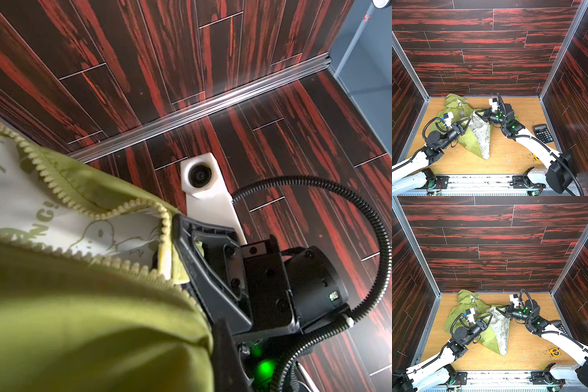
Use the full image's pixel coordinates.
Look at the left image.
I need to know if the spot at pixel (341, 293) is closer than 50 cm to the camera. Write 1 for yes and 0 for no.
1
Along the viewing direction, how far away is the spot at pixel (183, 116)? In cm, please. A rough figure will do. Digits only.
86
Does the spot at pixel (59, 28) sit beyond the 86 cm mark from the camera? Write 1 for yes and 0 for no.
0
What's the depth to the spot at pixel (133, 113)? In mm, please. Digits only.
785
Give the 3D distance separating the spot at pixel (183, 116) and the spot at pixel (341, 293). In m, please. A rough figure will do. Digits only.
0.73
